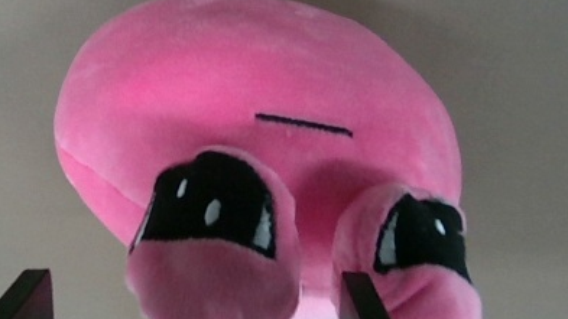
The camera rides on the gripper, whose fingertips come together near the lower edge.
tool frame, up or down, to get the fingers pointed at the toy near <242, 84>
Up.
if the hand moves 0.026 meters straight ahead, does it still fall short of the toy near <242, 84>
Yep.
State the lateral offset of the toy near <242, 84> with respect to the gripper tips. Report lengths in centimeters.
Right 1.4 centimeters.
